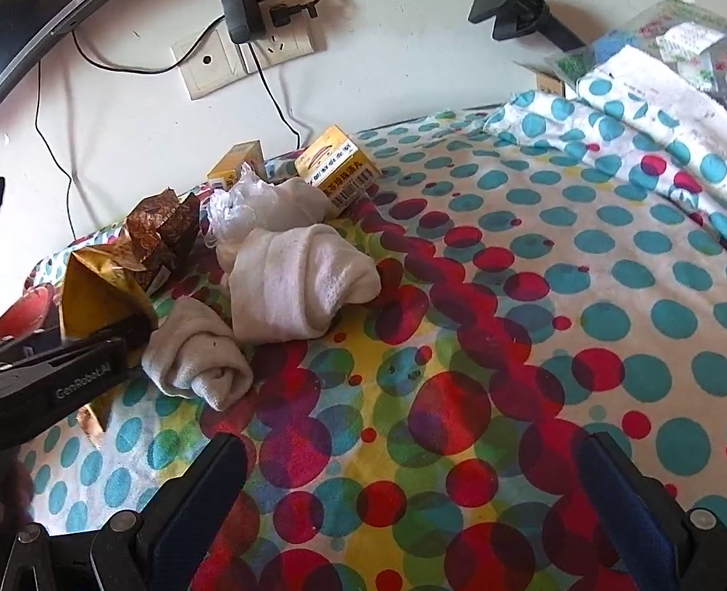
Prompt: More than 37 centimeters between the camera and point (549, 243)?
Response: Nope.

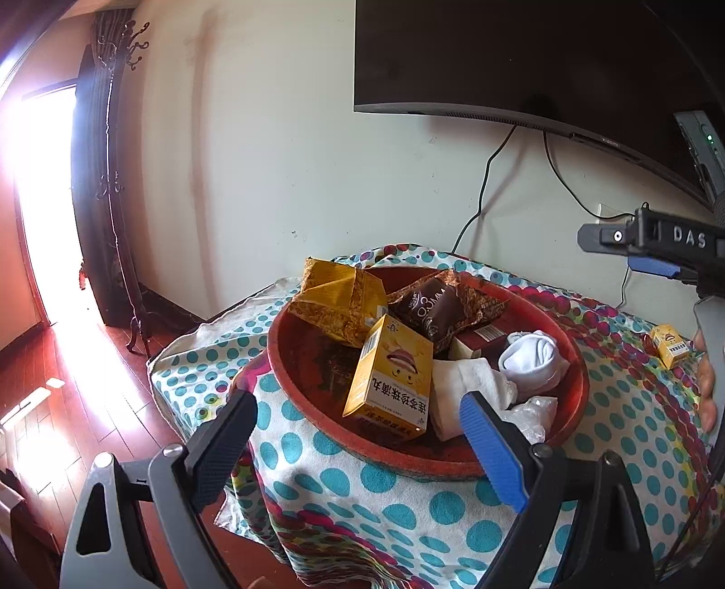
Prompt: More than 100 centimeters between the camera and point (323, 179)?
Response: Nope.

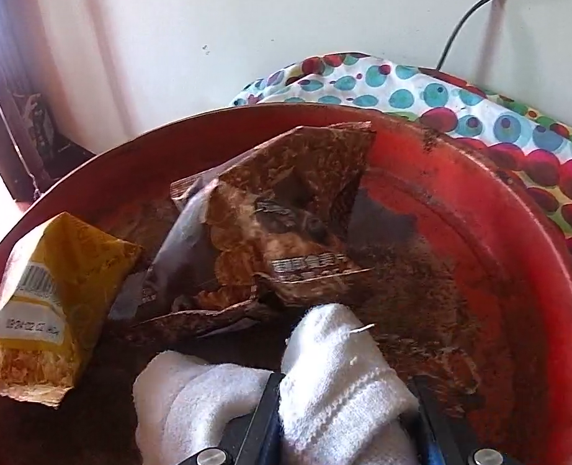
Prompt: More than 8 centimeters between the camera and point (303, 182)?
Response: Yep.

